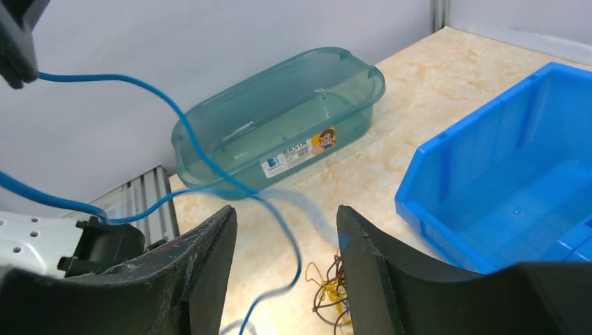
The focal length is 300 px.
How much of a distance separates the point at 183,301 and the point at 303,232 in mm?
357

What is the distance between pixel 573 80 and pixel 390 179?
0.758 ft

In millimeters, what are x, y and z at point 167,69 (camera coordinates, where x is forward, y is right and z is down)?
(545, -233, -182)

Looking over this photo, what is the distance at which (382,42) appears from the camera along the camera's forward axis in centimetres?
70.2

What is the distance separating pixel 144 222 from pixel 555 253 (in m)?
0.561

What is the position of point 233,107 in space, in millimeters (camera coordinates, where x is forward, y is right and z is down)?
(617, -128, -128)

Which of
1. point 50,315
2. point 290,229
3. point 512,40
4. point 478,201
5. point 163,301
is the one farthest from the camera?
point 512,40

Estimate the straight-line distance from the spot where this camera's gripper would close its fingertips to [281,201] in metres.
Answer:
0.329

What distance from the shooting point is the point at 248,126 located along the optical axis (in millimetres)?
633

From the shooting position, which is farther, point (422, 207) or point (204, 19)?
point (204, 19)

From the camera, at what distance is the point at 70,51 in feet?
1.544

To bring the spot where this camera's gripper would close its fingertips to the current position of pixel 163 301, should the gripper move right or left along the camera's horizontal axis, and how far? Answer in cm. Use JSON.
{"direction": "left", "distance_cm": 2.4}

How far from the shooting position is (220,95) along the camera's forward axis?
0.604m

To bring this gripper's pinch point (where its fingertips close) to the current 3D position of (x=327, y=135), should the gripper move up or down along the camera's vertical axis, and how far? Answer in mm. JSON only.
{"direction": "up", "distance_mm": 73}

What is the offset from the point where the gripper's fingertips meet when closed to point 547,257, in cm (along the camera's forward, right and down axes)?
(7.6, 19.3, 4.6)

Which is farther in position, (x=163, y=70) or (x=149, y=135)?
(x=149, y=135)

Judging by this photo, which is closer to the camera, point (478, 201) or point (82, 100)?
point (478, 201)

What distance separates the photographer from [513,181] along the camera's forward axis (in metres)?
0.380

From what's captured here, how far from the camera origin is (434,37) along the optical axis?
0.673 metres

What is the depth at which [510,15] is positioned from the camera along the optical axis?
0.582 meters

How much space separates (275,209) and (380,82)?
0.845 ft

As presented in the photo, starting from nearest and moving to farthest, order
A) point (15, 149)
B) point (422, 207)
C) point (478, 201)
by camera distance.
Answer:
point (422, 207), point (478, 201), point (15, 149)

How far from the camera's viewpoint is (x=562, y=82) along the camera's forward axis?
1.113 feet

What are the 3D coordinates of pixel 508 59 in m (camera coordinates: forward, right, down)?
(0.548, 0.390, -0.202)

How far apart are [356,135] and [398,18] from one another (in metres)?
0.363

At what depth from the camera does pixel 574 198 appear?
343 millimetres

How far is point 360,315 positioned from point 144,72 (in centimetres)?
56.5
